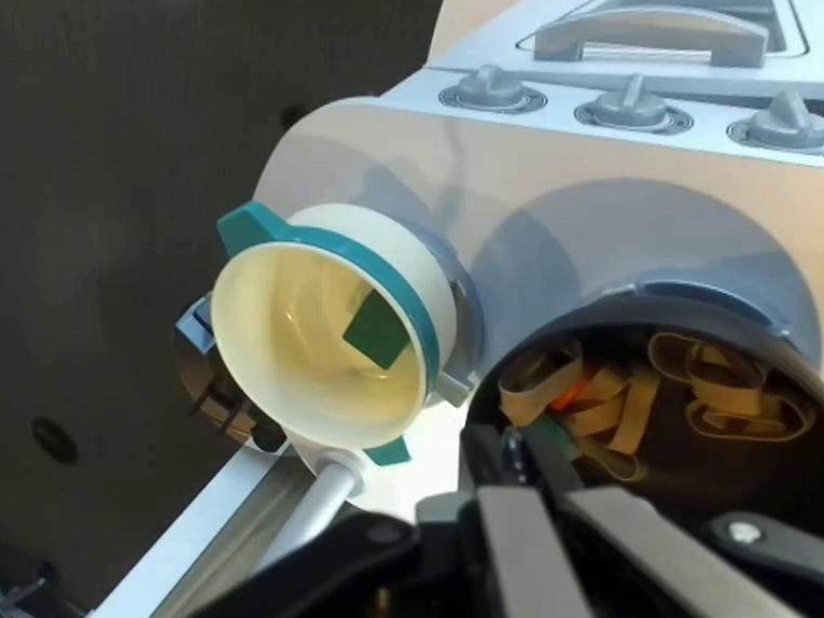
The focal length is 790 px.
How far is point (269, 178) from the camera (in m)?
0.457
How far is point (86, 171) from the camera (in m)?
2.043
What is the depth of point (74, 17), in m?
1.808
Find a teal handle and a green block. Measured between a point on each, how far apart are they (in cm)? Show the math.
Teal handle: at (250, 227), depth ≈ 40.6 cm
Green block: at (379, 337), depth ≈ 44.7 cm
Difference across the image ≈ 8.7 cm
Depth difference = 44.7 − 40.6 = 4.1 cm
Distance = √(difference across the image² + depth difference²) = √(8.7² + 4.1²) = 9.6 cm
